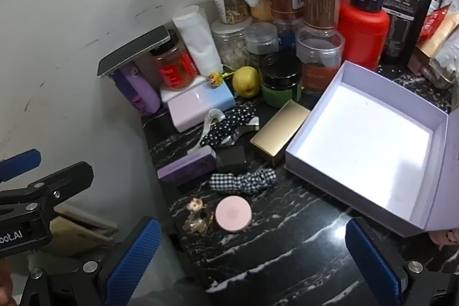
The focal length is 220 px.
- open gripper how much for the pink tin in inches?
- 2.1 inches, roughly.
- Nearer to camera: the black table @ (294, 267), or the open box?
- The black table is the nearer one.
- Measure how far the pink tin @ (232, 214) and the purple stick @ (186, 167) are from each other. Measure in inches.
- About 3.7 inches.
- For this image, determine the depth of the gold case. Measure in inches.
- Depth: 13.1 inches.
